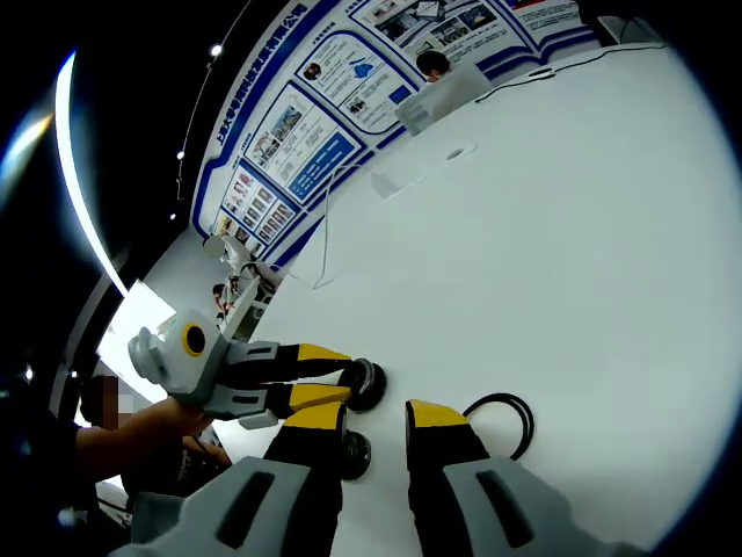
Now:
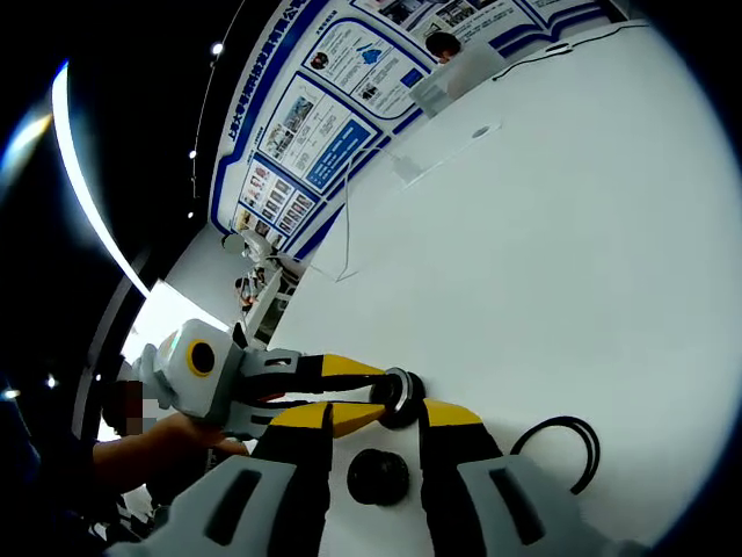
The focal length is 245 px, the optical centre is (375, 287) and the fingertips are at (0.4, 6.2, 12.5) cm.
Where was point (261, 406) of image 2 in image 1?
[242, 388]
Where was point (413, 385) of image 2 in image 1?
[375, 374]
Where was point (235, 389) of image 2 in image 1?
[220, 374]
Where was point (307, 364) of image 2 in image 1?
[285, 352]
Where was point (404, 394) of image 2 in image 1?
[366, 380]
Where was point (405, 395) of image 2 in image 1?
[367, 381]
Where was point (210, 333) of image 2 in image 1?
[202, 320]
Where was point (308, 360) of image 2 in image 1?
[286, 348]
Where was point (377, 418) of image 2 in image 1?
[343, 400]
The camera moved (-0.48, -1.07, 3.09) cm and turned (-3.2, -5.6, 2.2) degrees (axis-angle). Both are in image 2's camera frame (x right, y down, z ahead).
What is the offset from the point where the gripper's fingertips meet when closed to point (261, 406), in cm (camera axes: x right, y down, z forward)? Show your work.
Match in image 1: (242, 388)
Lens distortion: large, but it mostly cancels out here
With the camera's turn undone = (242, 388) rotated by (3.2, 5.6, -2.2) degrees = (277, 372)
Shift in y = 372 - 406 = -34 px
Pixels from centre = 372 - 287 = 85 px
Depth = (focal length * move down - pixels from centre * move ahead) / shift = (245 * (-1.07) - 85 * 3.09) / (-34) = (-262.15 - 262.65) / (-34) = -524.8 / (-34) = 15.4 cm
Right of the camera ≈ -8.6 cm
Down from the camera ≈ 9.0 cm
From the fingertips = (right, down, depth) - fingertips = (-8.6, 9.0, 15.4) - (0.4, 6.2, 12.5) = (-9.0, 2.8, 2.9) cm
Would closing now pinch that exact spot? no
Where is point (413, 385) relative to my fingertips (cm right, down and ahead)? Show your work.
Match in image 1: (375, 374)
Lens distortion: too large to triangulate
Depth by eye ≈ 15.3 cm
Right of the camera ≈ 2.5 cm
Down from the camera ≈ 6.6 cm
From the fingertips = (right, down, depth) - fingertips = (2.5, 6.6, 15.3) - (0.4, 6.2, 12.5) = (2.1, 0.4, 2.8) cm
Would closing now pinch that exact spot? no
